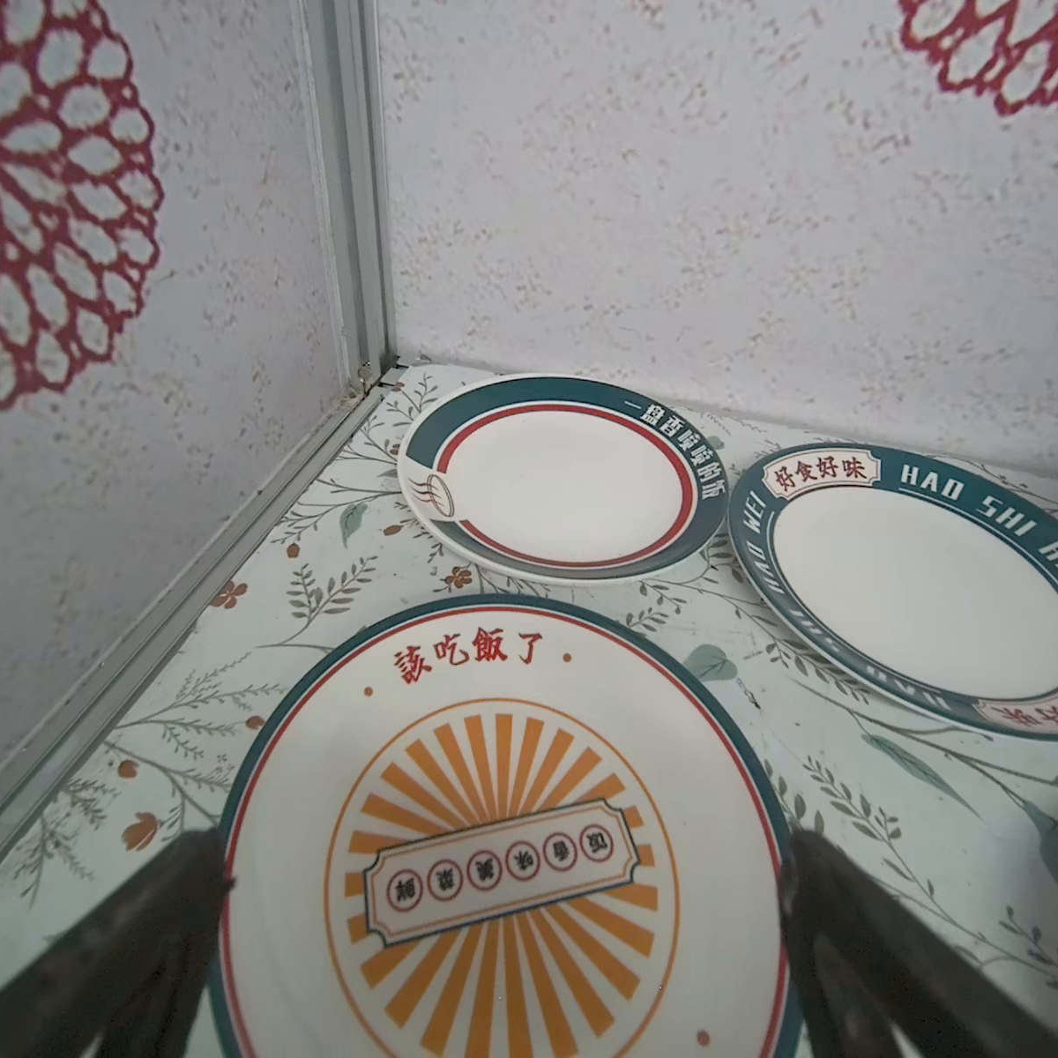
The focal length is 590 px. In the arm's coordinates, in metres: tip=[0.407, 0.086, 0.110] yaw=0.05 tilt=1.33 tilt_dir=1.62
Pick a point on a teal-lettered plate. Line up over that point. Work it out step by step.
Teal-lettered plate: pixel (915, 567)
Spot straight below the gripper: (487, 1031)
Offset right in the image ≈ 0.218 m
Offset up in the image ≈ 0.176 m
Image right, in the arm's axes = (cos(yaw), sin(yaw)) = (cos(0.05), sin(0.05)) = (0.999, 0.050)
Image up, in the arm's axes = (-sin(yaw), cos(yaw)) = (-0.050, 0.999)
Move = offset right * image right + offset up * image up = 0.218 * (0.999, 0.050) + 0.176 * (-0.050, 0.999) = (0.209, 0.187) m
Goal = tip + move = (0.407, 0.086) + (0.209, 0.187) = (0.616, 0.273) m
Length of the move = sqrt(0.209^2 + 0.187^2) = 0.280 m
Lined up before moving (within 0.02 m)? 0.280 >= 0.02, so no
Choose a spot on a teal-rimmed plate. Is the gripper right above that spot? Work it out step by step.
Teal-rimmed plate: pixel (504, 824)
Spot straight below the gripper: (487, 1031)
Offset right in the image ≈ 0.005 m
Offset up in the image ≈ 0.052 m
Image right, in the arm's axes = (cos(yaw), sin(yaw)) = (cos(0.05), sin(0.05)) = (0.999, 0.050)
Image up, in the arm's axes = (-sin(yaw), cos(yaw)) = (-0.050, 0.999)
Move = offset right * image right + offset up * image up = 0.005 * (0.999, 0.050) + 0.052 * (-0.050, 0.999) = (0.002, 0.052) m
Goal = tip + move = (0.407, 0.086) + (0.002, 0.052) = (0.409, 0.138) m
Length of the move = sqrt(0.002^2 + 0.052^2) = 0.052 m
Lined up (within 0.02 m)? 0.052 >= 0.02, so no
